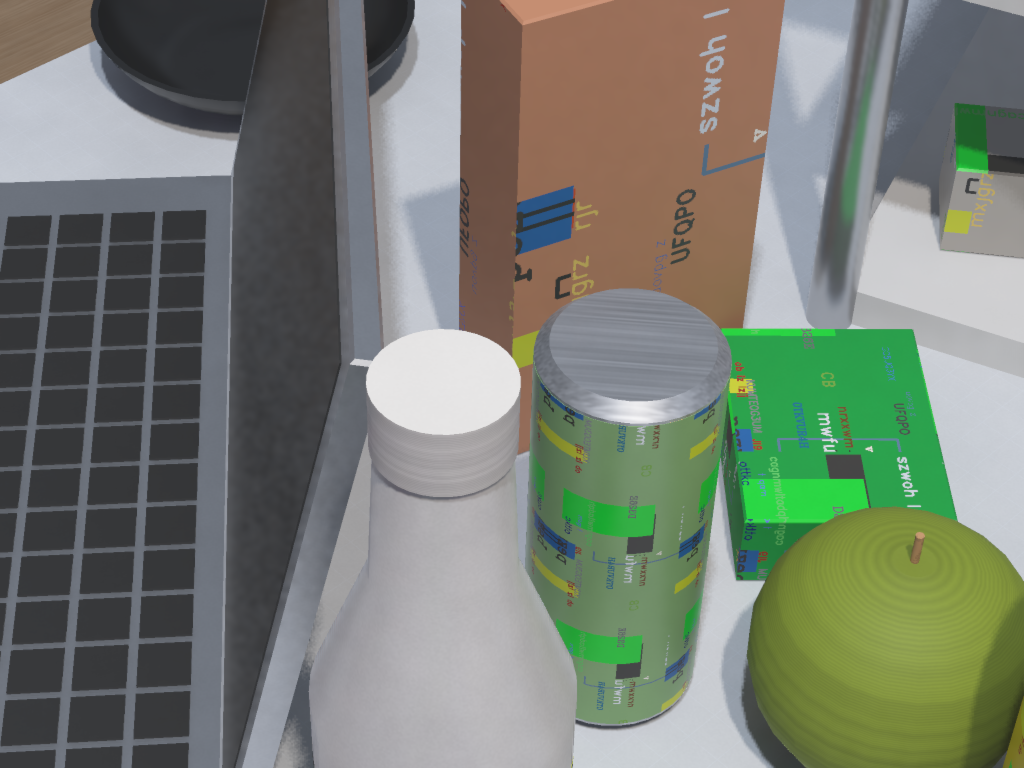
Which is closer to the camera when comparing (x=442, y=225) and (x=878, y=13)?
(x=878, y=13)

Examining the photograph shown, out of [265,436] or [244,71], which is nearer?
[265,436]

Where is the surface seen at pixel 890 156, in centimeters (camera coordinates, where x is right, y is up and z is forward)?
(15.1, 9.1, 85.3)

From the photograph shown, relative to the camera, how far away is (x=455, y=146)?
85.1cm

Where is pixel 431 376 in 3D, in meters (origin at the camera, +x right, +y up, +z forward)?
(-0.016, 0.001, 0.414)

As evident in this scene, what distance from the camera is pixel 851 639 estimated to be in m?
0.579

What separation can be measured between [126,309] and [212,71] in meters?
0.159

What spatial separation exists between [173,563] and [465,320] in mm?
130

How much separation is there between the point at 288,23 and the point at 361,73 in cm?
13.5

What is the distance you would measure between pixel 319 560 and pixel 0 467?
0.225m

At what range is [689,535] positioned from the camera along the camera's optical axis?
59.0 cm

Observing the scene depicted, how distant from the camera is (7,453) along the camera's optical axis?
70.2 centimetres

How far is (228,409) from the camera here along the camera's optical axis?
715 millimetres

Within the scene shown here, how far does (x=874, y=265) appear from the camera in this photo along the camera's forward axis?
779mm

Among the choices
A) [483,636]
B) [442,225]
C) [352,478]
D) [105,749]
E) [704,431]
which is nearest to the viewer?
[483,636]

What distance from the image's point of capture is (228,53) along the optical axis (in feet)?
2.912

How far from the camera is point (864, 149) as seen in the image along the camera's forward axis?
2.356 feet

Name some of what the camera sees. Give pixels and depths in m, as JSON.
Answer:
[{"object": "box", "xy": [823, 435], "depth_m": 0.695}]
